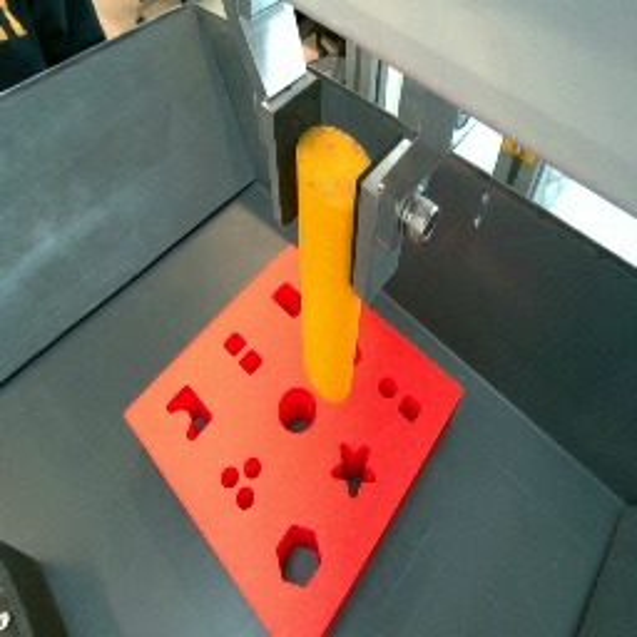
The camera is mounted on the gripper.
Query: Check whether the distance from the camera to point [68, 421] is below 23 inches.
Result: Yep
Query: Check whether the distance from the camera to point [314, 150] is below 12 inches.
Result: Yep
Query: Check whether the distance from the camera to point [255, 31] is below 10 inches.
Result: Yep
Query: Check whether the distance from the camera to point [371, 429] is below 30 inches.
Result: Yep
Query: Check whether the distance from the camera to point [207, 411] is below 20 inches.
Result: Yep
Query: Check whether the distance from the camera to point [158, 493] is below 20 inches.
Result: Yep
